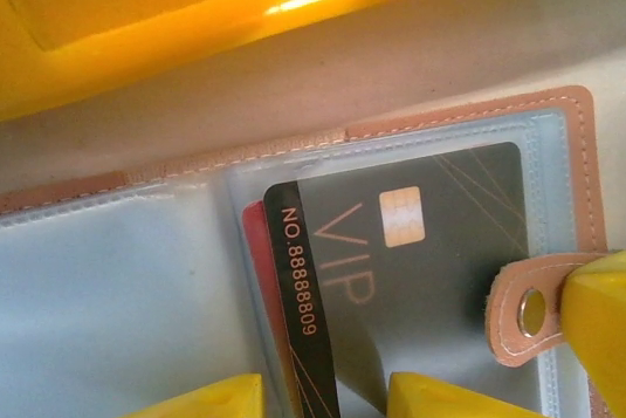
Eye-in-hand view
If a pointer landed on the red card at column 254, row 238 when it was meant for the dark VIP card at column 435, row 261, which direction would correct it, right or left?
right
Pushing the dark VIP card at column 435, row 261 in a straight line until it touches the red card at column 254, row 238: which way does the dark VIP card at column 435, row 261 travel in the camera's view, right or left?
left
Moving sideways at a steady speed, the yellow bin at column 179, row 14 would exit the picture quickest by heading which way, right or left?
left
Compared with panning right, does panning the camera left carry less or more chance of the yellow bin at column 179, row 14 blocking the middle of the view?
more
